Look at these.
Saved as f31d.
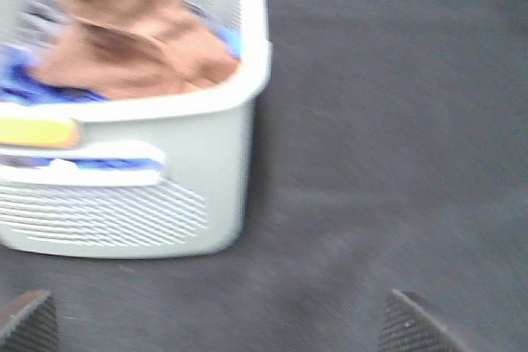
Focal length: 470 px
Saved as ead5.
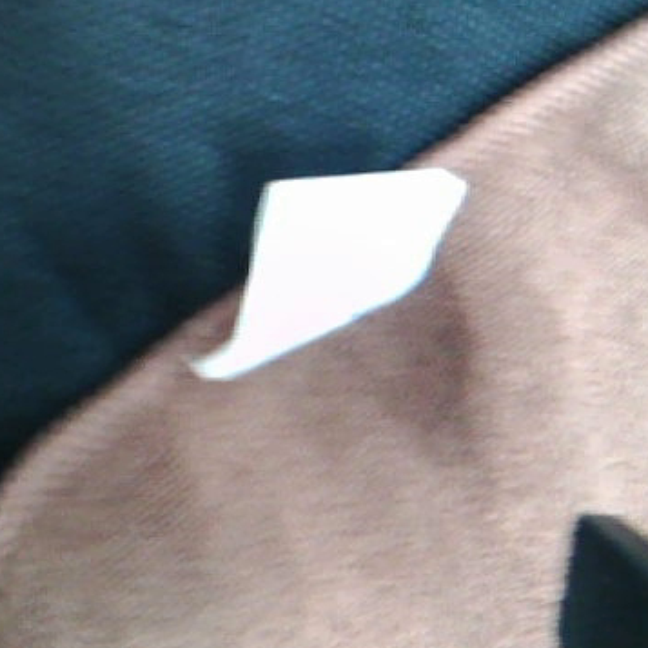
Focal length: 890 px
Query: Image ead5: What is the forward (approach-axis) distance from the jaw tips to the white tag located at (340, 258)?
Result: 0.015 meters
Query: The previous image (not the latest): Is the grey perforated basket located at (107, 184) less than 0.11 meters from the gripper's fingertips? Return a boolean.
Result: false
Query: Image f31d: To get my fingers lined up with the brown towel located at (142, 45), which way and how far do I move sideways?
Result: 0.072 meters to the left
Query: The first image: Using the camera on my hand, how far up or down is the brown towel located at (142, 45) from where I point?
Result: 0.050 meters up
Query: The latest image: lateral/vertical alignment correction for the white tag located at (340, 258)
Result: 0.007 meters to the right, then 0.041 meters up
